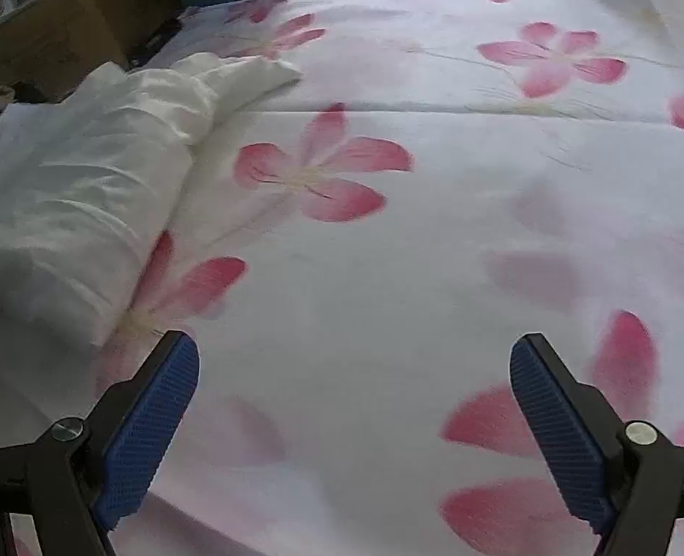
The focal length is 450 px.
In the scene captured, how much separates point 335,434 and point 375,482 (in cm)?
2.3

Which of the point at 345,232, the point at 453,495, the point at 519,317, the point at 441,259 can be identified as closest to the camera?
the point at 453,495

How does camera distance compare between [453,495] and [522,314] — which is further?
[522,314]

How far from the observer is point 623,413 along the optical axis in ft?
0.411

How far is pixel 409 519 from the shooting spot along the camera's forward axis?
12.9cm

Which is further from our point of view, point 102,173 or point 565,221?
point 102,173

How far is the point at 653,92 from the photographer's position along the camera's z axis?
202 mm

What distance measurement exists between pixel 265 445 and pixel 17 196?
0.209m

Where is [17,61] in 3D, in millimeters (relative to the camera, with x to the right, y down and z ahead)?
(-420, -257, 414)

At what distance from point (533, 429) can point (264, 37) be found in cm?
39.9

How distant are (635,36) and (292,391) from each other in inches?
12.64

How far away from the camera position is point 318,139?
10.14 inches

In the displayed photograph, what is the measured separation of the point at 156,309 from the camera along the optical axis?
8.39 inches

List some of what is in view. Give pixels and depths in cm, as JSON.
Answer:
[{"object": "garment", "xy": [82, 189], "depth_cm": 19.9}]

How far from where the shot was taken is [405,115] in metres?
0.249

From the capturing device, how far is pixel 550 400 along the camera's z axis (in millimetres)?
92

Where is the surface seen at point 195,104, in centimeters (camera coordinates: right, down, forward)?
(-9.2, -10.5, 25.3)

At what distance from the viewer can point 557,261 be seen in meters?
0.167
